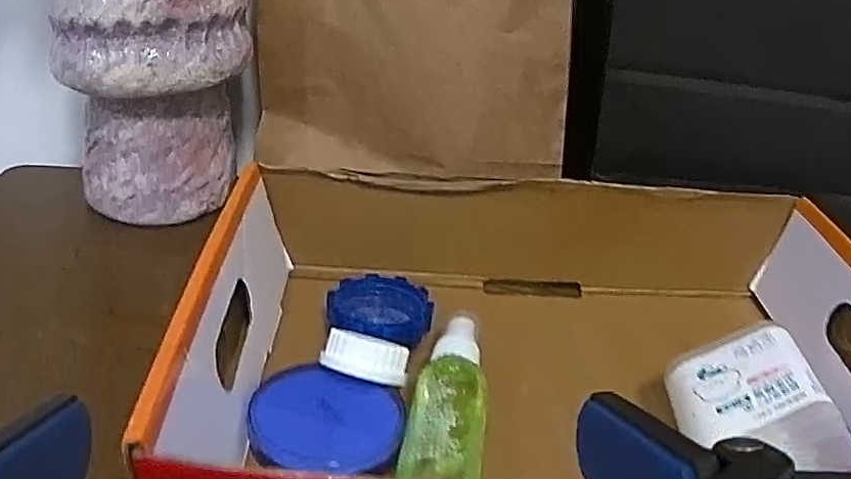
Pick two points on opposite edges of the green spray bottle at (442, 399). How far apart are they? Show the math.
Actual size ≈ 3.1 cm
Opposite edges: (413, 397), (486, 403)
Apparent size = sqrt((486 - 413)^2 + (403 - 397)^2) = 73 px
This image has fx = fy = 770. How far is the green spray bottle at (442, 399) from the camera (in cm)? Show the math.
Distance = focal length * actual size / apparent size = 770 * 3.1 / 73 = 32.7 cm
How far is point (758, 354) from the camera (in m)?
0.288
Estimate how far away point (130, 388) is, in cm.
35.4
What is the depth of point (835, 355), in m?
0.332
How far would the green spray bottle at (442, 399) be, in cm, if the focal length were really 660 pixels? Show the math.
Distance = focal length * actual size / apparent size = 660 * 3.1 / 73 = 28.0 cm
